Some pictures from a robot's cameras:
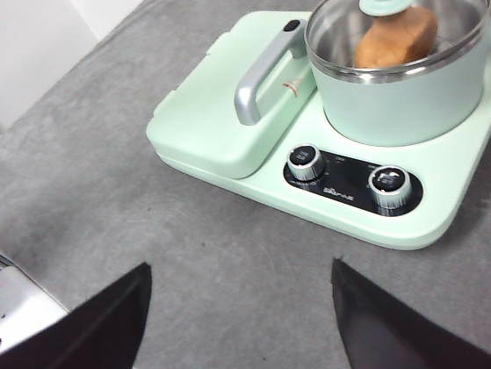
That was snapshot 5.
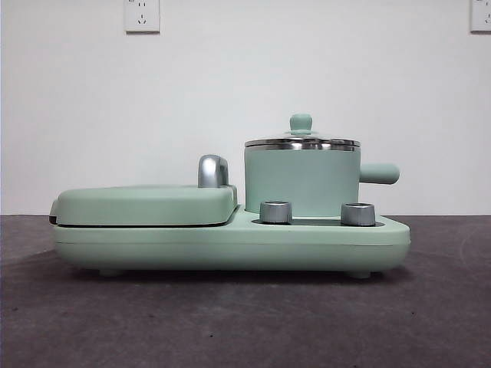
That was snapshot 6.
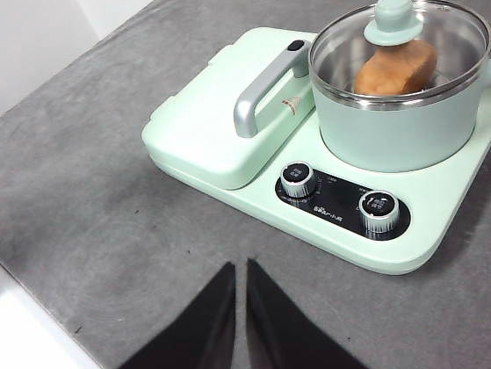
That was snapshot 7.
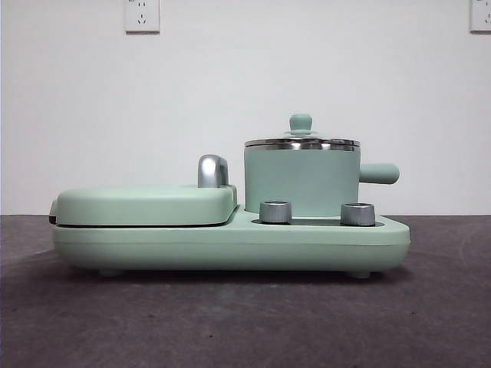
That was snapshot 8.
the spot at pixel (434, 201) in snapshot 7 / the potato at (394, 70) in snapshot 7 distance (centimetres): 12.3
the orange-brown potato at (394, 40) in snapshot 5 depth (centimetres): 34.9
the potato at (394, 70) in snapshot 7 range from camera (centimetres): 36.0
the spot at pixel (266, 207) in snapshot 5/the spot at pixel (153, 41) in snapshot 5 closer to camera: spot at pixel (266, 207) in snapshot 5
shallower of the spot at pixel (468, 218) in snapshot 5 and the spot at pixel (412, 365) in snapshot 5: spot at pixel (412, 365) in snapshot 5
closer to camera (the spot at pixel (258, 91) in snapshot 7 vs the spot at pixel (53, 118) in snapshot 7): spot at pixel (258, 91) in snapshot 7
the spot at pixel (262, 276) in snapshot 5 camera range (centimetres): 40.9
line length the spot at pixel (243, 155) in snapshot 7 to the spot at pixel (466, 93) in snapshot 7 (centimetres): 20.6
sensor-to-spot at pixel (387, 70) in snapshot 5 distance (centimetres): 31.6
